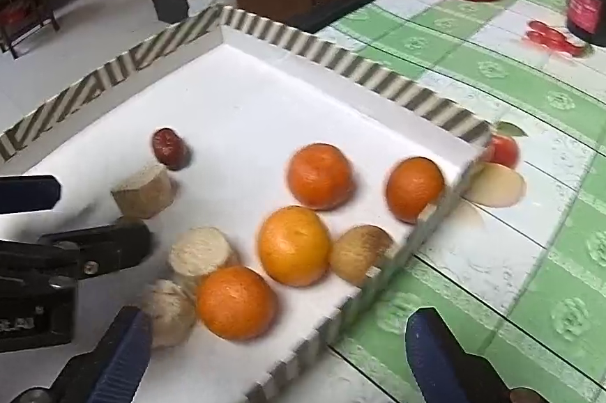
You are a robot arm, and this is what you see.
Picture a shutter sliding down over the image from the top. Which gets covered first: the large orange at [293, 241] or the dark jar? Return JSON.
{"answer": "the dark jar"}

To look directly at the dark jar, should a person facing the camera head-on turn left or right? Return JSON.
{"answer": "left"}

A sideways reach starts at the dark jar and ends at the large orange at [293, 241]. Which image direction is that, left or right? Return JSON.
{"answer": "left"}

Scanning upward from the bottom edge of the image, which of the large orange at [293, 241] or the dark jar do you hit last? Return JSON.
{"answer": "the dark jar"}

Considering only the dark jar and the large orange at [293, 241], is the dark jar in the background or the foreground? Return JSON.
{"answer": "the background"}

